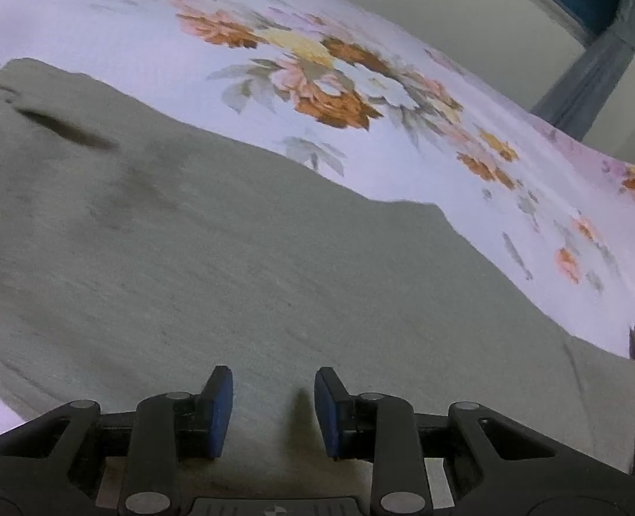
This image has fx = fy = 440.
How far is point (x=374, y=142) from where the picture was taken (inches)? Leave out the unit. 16.9
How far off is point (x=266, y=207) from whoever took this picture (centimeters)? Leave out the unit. 21.5
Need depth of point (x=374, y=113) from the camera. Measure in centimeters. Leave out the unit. 47.8
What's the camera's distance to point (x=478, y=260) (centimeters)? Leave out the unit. 31.8
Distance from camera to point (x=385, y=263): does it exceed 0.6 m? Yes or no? No
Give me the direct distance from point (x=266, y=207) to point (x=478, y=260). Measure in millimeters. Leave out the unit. 183
